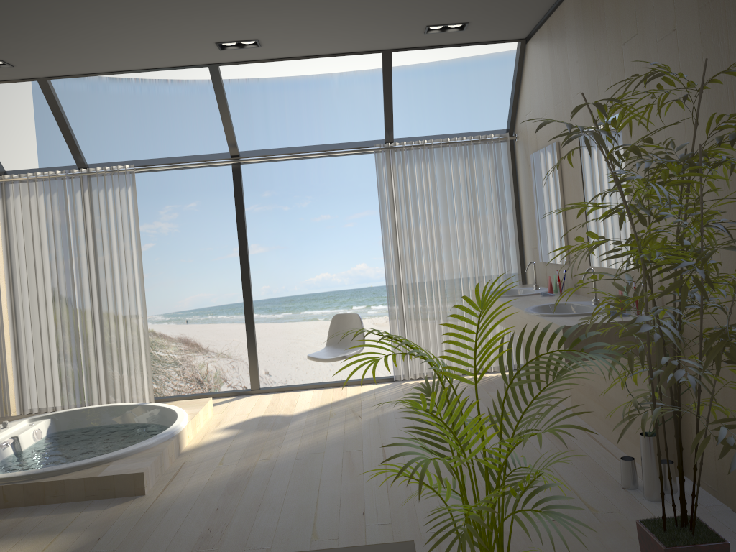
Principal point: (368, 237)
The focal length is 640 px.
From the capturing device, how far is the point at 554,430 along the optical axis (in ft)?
5.44

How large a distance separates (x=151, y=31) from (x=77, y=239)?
2.20m

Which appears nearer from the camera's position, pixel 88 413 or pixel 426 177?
pixel 88 413

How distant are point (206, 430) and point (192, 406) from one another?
12.6 inches

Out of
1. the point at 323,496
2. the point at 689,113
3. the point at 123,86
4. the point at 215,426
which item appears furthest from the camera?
the point at 123,86

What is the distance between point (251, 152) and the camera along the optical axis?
18.6 ft

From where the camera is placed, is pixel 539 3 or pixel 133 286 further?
pixel 133 286

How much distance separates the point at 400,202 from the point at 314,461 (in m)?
2.50

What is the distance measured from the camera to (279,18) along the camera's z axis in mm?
4122

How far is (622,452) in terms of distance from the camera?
11.4 ft

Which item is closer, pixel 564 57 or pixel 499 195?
pixel 564 57

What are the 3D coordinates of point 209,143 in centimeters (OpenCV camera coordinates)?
(-387, -230, 1552)

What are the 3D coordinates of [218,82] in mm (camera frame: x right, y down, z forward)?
(-1204, -1249, 5112)

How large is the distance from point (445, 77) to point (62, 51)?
40.2ft

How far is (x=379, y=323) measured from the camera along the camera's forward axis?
15.9 metres

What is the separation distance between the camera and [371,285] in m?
15.9

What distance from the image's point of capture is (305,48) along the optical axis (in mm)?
4801

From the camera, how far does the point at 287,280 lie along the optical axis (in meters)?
15.8

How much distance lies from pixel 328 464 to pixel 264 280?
12311 mm

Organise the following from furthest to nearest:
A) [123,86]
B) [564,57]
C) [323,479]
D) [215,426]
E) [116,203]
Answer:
[123,86] > [116,203] > [215,426] > [564,57] > [323,479]

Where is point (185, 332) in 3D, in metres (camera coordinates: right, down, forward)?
(-4.35, 2.26, 15.17)

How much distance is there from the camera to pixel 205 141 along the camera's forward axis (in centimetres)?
1550

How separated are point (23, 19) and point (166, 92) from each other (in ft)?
39.2
